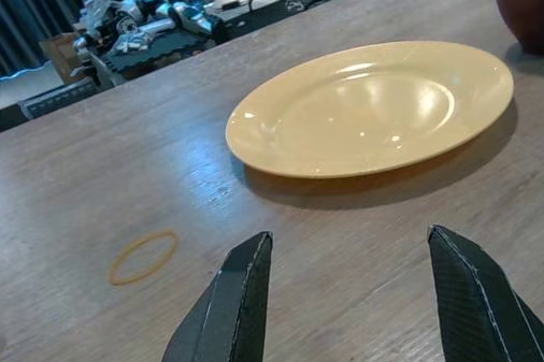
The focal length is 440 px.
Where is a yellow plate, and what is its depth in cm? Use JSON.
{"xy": [329, 101], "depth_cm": 36.4}
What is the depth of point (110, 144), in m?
0.407
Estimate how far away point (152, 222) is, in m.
0.287
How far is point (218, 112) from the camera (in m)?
0.410
